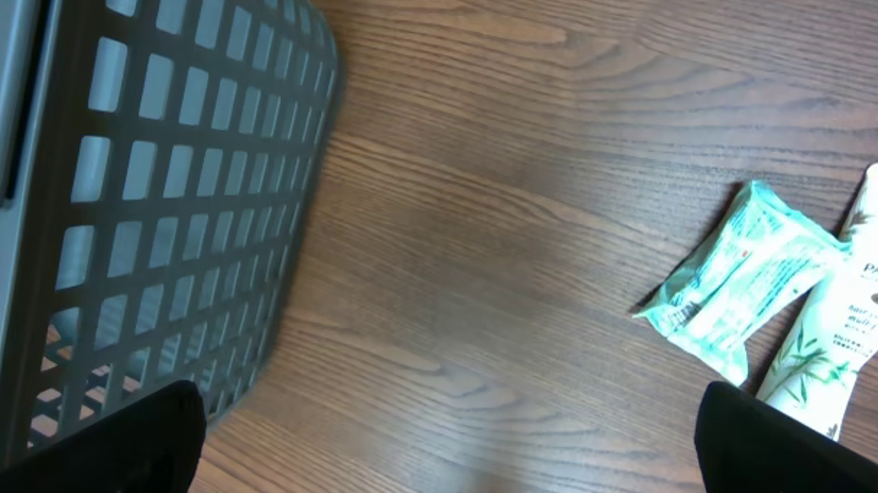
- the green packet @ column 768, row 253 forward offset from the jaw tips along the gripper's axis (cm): 20.5
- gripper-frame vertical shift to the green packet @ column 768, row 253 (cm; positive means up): -7.0
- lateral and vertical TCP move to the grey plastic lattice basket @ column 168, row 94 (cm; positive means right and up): -11.7, 4.1
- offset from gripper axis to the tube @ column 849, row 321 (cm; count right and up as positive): 27.5, -11.3
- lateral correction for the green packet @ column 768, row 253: right
